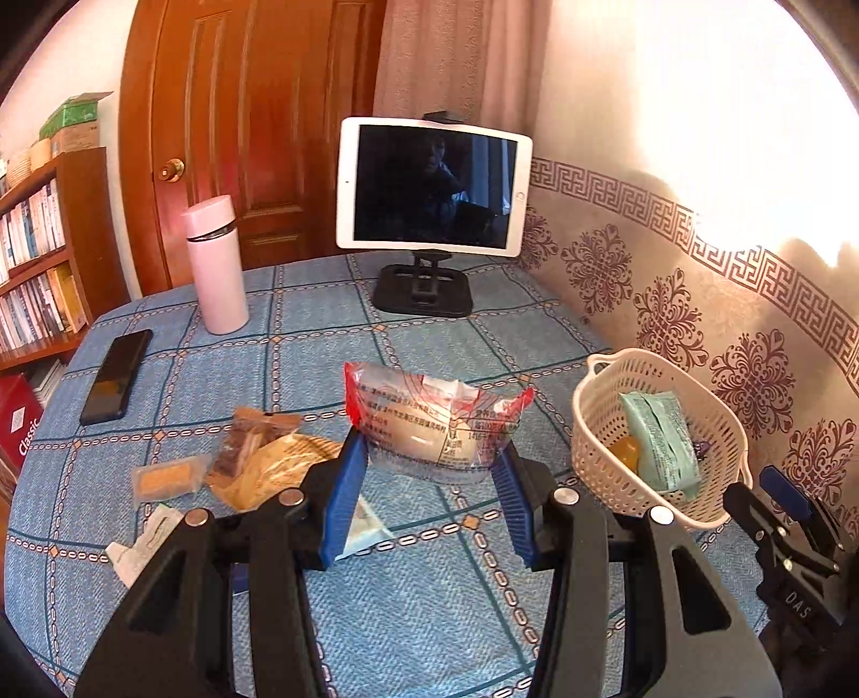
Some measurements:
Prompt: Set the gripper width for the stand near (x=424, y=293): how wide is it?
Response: 8.4 cm

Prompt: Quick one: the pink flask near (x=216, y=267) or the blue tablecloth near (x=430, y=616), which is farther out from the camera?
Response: The pink flask

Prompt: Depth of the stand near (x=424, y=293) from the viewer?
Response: 43.3 cm

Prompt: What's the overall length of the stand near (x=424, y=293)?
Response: 13.9 cm

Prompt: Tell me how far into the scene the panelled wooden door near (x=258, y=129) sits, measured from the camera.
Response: 66.8 cm

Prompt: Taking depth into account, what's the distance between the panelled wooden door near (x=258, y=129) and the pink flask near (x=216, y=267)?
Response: 66.7 cm

